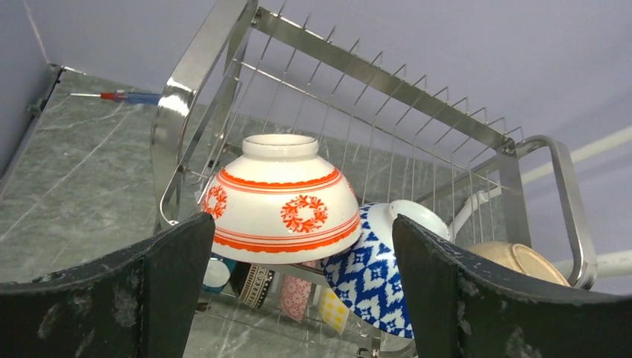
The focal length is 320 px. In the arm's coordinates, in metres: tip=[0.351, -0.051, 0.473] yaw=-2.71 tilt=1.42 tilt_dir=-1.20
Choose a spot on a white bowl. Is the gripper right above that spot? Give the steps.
White bowl: at (361, 270)
Spot straight below the gripper: (279, 240)
Gap right in the picture: about 0.065 m
Gap up in the picture: about -0.003 m
Picture right, in the arm's axes = (cos(yaw), sin(yaw)) = (cos(-2.71), sin(-2.71)) = (-0.908, -0.418)
Picture up, in the arm's axes = (-sin(yaw), cos(yaw)) = (0.418, -0.908)
Move = gap right * picture right + gap up * picture up = 0.065 * (-0.908, -0.418) + (-0.003) * (0.418, -0.908) = (-0.060, -0.024) m
New position = tip + move = (0.351, -0.051) + (-0.060, -0.024) = (0.291, -0.075) m
Distance to move = sqrt((-0.060)^2 + (-0.024)^2) = 0.065 m
Lined up (within 0.02 m)? 0.065 >= 0.02, so no
